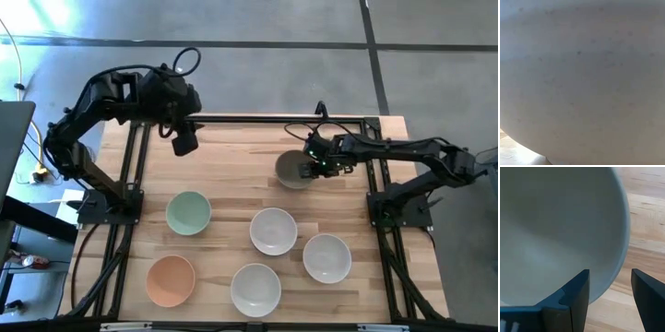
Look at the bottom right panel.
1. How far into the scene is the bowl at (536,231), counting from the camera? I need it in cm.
18.2 centimeters
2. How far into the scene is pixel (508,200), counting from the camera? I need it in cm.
16.4 centimeters
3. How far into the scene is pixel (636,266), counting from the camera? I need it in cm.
17.4 centimeters
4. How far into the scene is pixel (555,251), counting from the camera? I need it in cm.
18.4 centimeters
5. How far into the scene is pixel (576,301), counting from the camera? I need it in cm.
6.5 centimeters
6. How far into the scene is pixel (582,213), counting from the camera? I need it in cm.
16.6 centimeters
